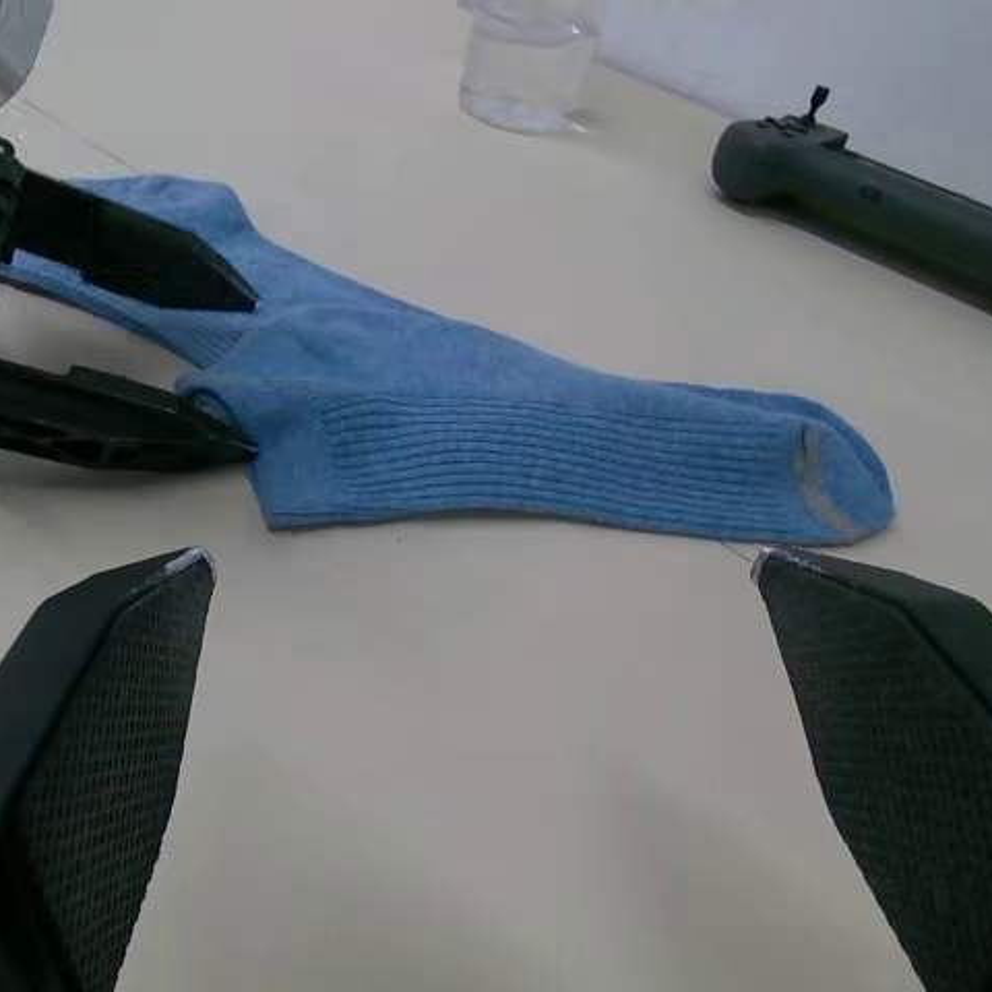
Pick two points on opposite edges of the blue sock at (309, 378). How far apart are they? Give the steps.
Real size ≈ 25.0 cm
Edge pixels: (11, 269), (744, 538)
Size in the image = √((744 - 11)² + (538 - 269)²) = 781 px
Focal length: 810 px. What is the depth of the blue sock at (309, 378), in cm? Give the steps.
Distance = focal length · real size / size in the image = 810 · 25.0 / 781 = 25.9 cm
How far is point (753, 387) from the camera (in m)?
0.32
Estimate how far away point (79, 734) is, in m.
0.06
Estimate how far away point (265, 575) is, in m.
0.20
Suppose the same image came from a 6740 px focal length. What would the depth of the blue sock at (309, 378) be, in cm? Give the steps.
Distance = focal length · real size / size in the image = 6740 · 25.0 / 781 = 215.7 cm
